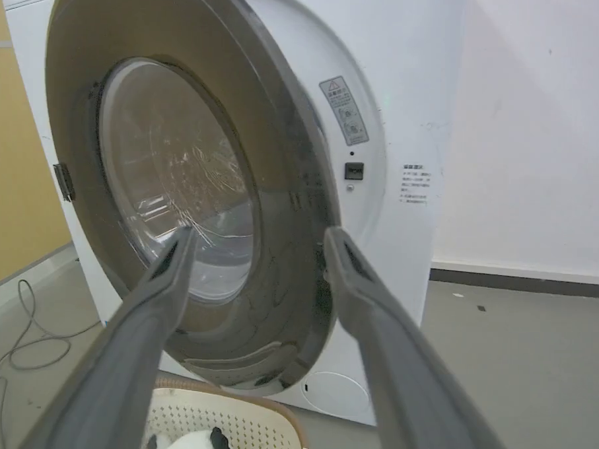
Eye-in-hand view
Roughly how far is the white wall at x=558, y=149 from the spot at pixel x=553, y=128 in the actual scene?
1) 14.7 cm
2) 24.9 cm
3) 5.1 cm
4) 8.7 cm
3

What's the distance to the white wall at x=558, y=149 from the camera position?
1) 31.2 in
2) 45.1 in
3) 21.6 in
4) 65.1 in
1

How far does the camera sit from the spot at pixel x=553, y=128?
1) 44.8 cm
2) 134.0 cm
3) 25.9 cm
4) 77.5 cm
4

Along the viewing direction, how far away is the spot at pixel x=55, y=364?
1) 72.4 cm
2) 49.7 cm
1

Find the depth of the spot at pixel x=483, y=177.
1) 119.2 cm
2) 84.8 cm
2

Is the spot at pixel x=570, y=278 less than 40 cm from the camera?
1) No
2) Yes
1

